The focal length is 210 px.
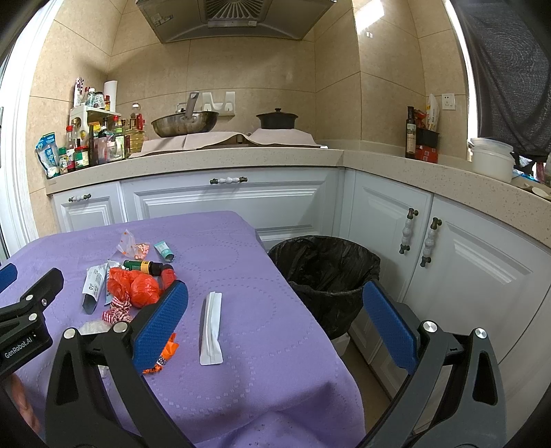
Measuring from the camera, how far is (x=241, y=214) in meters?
0.717

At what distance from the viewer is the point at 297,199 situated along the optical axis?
73.9 centimetres

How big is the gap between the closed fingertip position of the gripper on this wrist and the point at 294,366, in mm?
103

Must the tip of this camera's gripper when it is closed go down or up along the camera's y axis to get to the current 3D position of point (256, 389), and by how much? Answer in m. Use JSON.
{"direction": "down", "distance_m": 0.105}

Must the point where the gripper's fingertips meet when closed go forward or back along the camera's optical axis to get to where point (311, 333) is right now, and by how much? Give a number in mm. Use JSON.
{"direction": "forward", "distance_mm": 73}

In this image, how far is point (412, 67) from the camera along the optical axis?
68.6 centimetres

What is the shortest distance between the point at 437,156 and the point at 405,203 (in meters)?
0.618

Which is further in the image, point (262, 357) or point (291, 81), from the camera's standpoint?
point (291, 81)

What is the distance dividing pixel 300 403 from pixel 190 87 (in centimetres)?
133.6

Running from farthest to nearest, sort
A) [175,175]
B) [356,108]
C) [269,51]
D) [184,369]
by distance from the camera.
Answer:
1. [269,51]
2. [356,108]
3. [175,175]
4. [184,369]

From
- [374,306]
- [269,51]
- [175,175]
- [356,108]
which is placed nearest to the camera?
[374,306]

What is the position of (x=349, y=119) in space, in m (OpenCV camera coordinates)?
(0.326, -0.459, 0.830)

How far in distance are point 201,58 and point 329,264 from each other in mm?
1257

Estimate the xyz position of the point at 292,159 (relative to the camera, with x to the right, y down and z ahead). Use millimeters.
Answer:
(52, -204, 667)

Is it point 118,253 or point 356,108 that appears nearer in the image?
point 118,253

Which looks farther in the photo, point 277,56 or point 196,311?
point 277,56

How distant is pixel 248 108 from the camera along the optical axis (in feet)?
3.531

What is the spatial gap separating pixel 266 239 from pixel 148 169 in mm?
477

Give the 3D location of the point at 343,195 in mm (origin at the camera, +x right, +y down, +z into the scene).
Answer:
(252, -104, 769)

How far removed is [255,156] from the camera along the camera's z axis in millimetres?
636

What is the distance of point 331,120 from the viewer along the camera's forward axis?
987 millimetres

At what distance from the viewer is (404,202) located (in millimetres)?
466

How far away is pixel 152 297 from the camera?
206mm

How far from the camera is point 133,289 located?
201 millimetres

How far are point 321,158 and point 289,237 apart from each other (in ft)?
1.014

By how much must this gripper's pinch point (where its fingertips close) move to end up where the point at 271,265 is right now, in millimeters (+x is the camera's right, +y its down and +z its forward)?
(-8, 31, 203)

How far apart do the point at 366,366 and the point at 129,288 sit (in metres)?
0.832
